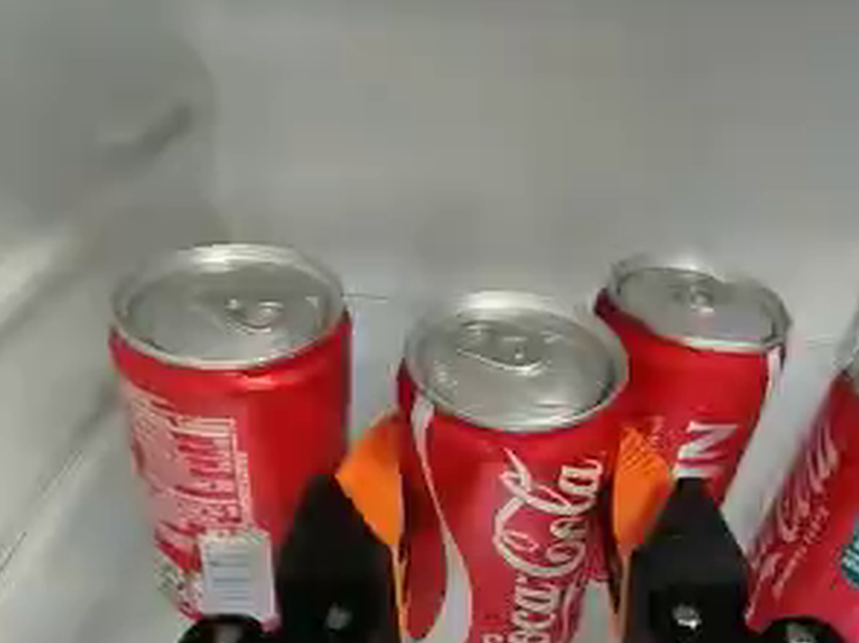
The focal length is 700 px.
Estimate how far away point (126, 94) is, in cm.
25.6
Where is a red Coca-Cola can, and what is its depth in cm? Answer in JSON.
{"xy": [511, 382], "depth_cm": 15.0}
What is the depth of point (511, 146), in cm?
35.0
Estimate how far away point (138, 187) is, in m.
0.272
